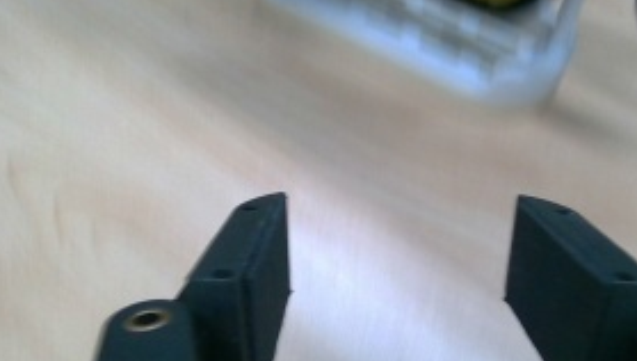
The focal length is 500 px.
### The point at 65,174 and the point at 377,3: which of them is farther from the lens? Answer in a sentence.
Seen from the camera, of the point at 65,174 and the point at 377,3 the further one is the point at 377,3.

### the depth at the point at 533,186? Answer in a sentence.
The distance between the camera and the point at 533,186 comes out to 0.185m.

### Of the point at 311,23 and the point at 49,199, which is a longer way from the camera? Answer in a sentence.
Between the point at 311,23 and the point at 49,199, the greater distance from the camera belongs to the point at 311,23.

